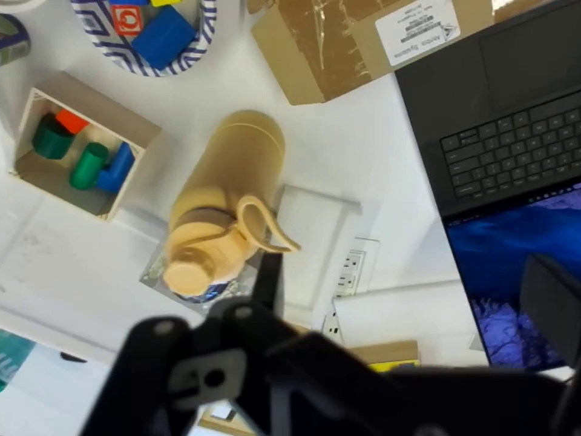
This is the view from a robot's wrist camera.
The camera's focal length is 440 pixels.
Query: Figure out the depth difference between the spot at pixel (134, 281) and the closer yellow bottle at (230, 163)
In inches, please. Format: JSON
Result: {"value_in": 9.3}
